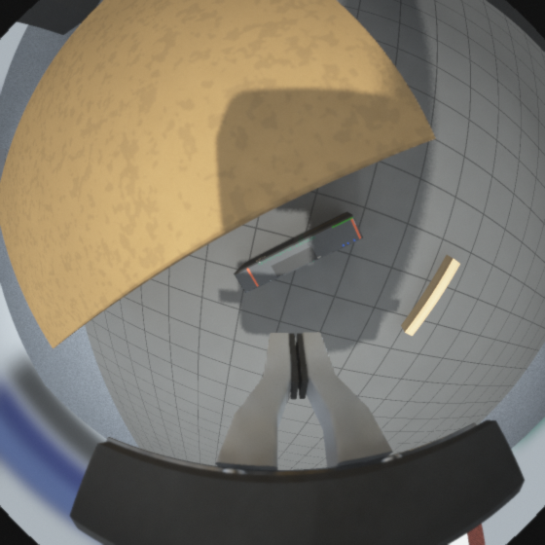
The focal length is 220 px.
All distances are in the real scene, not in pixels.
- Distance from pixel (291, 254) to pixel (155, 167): 3 inches
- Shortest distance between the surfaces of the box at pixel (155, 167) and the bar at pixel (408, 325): 3 inches
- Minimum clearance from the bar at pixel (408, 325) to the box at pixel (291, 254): 3 inches
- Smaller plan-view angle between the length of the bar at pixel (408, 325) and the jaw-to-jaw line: 67°
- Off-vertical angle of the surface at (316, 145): 90°
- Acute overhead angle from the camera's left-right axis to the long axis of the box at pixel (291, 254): 29°
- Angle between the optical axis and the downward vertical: 22°
